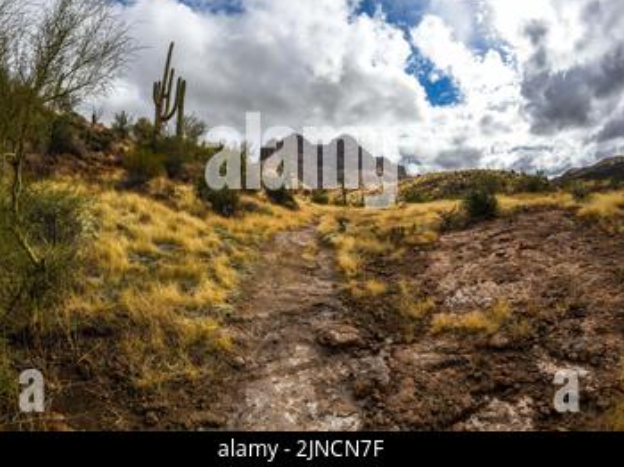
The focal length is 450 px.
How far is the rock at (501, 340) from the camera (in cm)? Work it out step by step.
Opposite edges: (486, 340), (516, 340)
Actual size ≈ 37.6 cm
Size in pixels = 516 − 486 = 30 px
Depth = focal length × actual size ÷ size in pixels = 450 × 37.6 ÷ 30 = 564.0 cm
